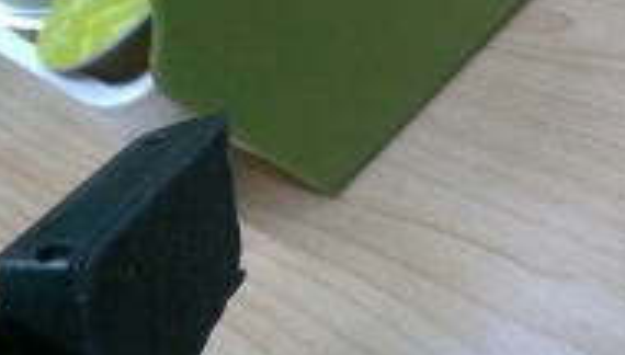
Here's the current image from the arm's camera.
The surface at (268, 37) and the surface at (34, 175): which of them is farther from the lens?
=> surface at (34, 175)
Can you tell how far the surface at (370, 152) is from the camera? Report lengths in cm. No need to be exact.
=> 21
Compared with the surface at (521, 300), is the surface at (567, 41) closer to the camera? (yes/no)
=> No
What distance is there between the surface at (521, 300) and the surface at (34, 175)? Report lengths in cm. No need to be exact.
=> 17
How far away does the surface at (593, 96) sit from the point where this was shot? Report lengths in cm. No need to be exact.
=> 21
Report the depth value at the surface at (343, 192). Report lengths in cm. No need to be exact.
=> 21
Say how far the surface at (268, 37) is from the surface at (370, 152). Report lengths in cm. No need to be exact.
=> 6
